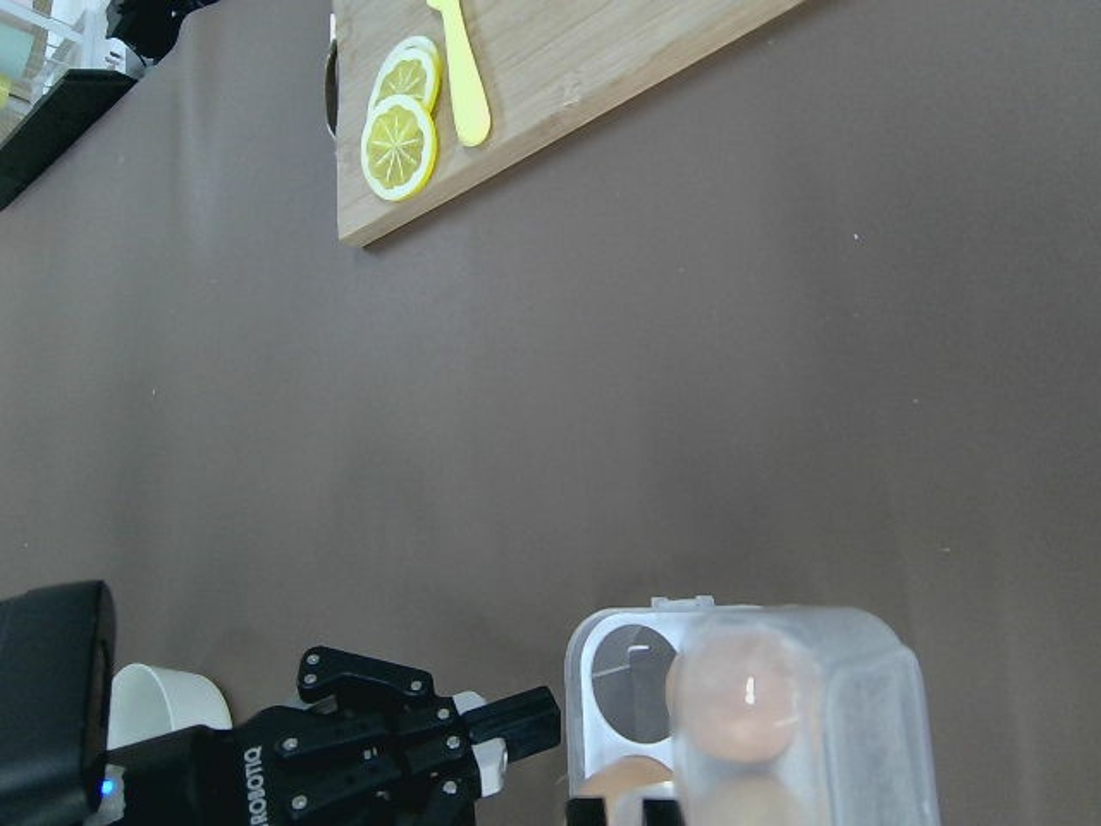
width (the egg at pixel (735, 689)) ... 0.04 metres.
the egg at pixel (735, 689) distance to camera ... 0.25 metres.
